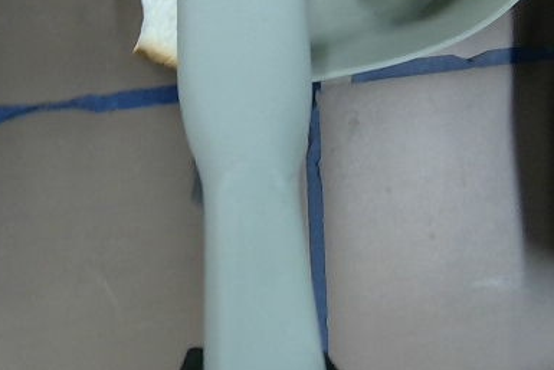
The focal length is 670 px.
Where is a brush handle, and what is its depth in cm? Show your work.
Location: (243, 38)
Edge pixels: (191, 150), (305, 143)
Span in pixels = √((305 - 191)² + (150 - 143)²) = 114 px
True span ≈ 2.5 cm
Distance = focal length × true span / span in pixels = 670 × 2.5 / 114 = 14.7 cm
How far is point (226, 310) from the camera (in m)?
0.128
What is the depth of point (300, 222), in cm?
13.7
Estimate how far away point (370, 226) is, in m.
0.410
